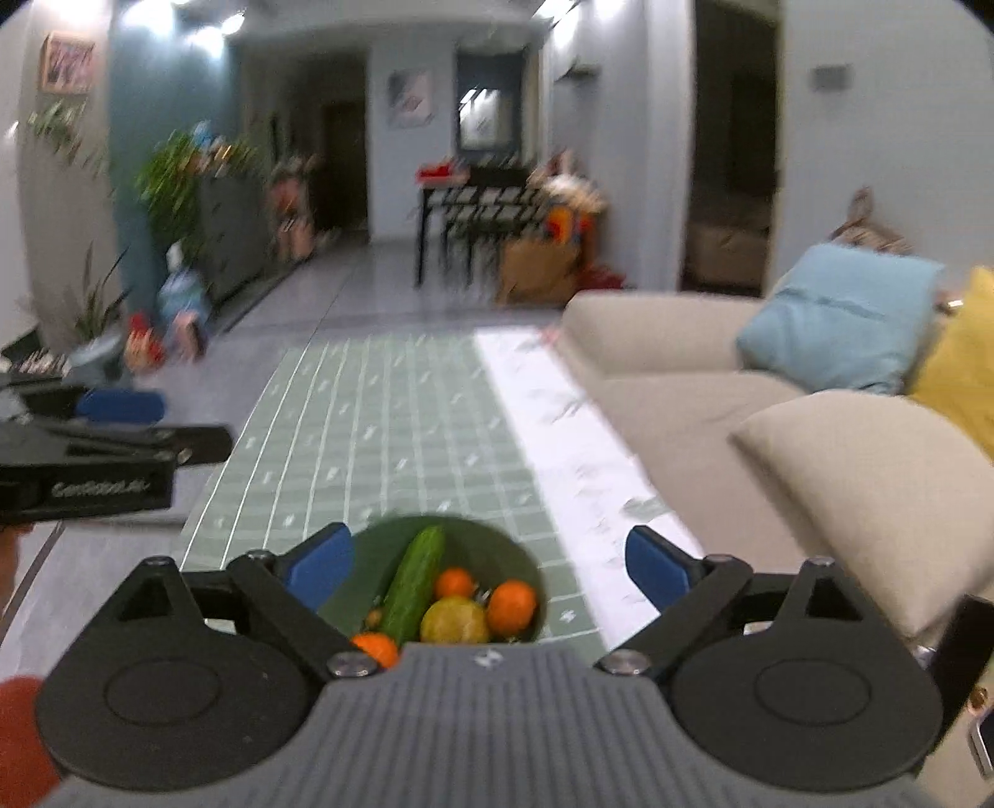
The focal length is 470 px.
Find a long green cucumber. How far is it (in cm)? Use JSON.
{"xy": [414, 582], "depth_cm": 39.5}
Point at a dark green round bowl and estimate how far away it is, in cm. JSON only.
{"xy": [373, 560], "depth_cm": 42.7}
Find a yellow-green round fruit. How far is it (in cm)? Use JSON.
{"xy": [454, 622], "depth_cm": 35.7}
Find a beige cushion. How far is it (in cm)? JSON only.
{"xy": [870, 479], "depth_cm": 43.9}
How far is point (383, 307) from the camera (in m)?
2.745
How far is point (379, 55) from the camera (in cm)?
373.2
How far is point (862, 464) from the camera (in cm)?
46.4
